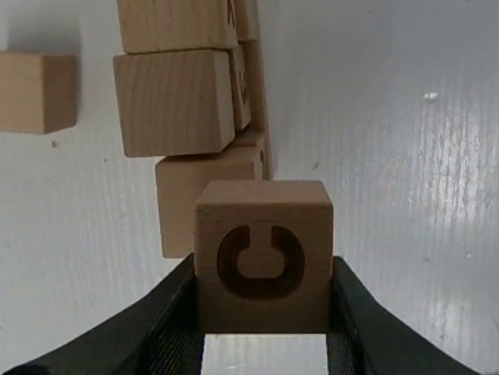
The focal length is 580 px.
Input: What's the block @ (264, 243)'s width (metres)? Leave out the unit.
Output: 0.030
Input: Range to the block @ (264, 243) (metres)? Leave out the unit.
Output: 0.129
